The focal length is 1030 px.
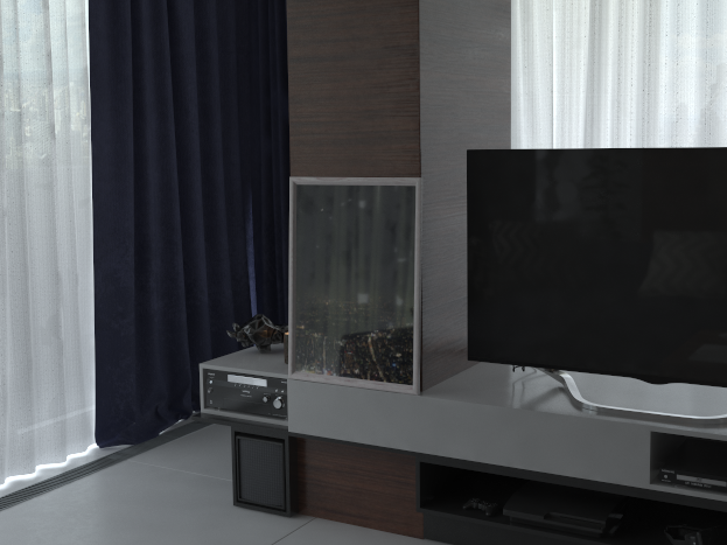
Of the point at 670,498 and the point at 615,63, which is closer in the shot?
the point at 670,498

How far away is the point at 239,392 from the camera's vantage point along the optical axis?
378cm

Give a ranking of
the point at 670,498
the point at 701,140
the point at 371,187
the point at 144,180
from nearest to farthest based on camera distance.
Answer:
the point at 670,498, the point at 371,187, the point at 701,140, the point at 144,180

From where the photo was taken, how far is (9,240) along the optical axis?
400 cm

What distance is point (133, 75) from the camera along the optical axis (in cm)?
455

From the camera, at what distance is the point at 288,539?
3.47 metres

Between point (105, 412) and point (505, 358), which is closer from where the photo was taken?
point (505, 358)

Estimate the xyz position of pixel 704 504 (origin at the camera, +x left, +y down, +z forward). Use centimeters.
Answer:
(-95, 65, 294)

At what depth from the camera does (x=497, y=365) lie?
377 cm

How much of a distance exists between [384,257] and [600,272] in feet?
2.25

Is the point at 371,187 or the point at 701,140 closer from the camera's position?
the point at 371,187

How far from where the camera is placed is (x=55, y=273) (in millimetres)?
4154

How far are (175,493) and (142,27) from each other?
2.04m

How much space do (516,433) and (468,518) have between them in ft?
1.11

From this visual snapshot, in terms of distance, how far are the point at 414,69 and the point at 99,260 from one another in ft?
6.00

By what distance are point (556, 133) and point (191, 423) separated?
215 centimetres

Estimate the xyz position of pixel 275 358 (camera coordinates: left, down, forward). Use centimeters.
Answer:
(33, 33, 392)

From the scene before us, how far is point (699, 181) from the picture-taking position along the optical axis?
304 centimetres

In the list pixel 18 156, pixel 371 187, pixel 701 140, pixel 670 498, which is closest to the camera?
pixel 670 498

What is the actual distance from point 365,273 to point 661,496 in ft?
3.73

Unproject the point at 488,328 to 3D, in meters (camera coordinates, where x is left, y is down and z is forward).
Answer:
(-0.41, 0.18, 3.42)

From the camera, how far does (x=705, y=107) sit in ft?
14.0

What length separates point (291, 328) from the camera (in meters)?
3.57
